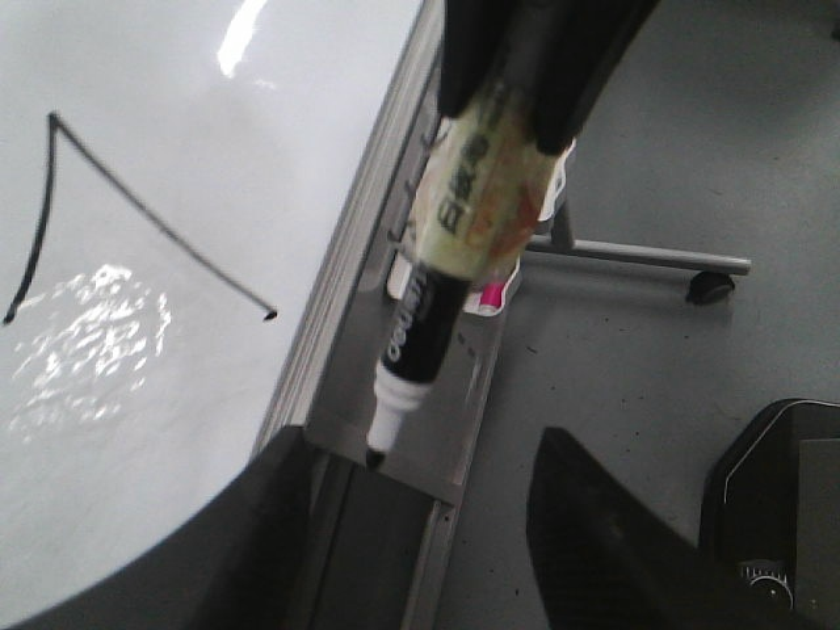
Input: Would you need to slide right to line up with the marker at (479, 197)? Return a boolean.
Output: True
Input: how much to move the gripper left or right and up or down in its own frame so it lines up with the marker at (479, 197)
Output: You'd move 1.3 cm right and 4.3 cm up.
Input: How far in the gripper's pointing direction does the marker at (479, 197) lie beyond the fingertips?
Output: 3.4 cm or so.
